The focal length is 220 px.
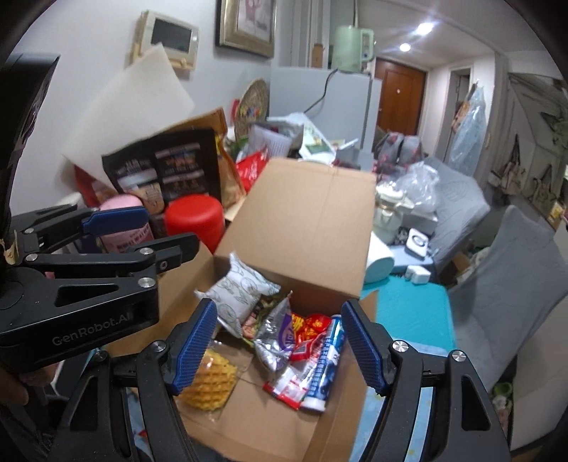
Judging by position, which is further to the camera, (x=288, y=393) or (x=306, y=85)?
(x=306, y=85)

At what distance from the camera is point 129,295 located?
0.06m

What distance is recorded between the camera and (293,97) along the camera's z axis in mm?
834

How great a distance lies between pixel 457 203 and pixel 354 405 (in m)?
0.67

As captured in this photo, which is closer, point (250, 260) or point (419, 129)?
point (250, 260)

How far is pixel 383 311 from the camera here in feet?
1.19

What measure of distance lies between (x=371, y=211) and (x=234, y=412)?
0.38 m

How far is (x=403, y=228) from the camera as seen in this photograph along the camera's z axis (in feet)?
1.88

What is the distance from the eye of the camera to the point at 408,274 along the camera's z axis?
0.43 metres

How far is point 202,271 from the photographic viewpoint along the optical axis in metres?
0.32

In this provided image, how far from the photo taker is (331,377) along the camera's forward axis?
9.55 inches

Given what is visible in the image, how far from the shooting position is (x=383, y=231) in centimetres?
46.7

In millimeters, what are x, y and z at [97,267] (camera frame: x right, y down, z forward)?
(-77, 10, 68)

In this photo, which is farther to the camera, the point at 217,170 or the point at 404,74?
the point at 404,74

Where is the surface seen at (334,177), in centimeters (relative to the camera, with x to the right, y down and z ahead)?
(10.6, -12.4, 40.0)

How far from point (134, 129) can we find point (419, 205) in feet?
2.46

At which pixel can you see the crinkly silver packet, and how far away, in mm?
[275,337], 259 mm

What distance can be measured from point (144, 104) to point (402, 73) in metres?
3.88
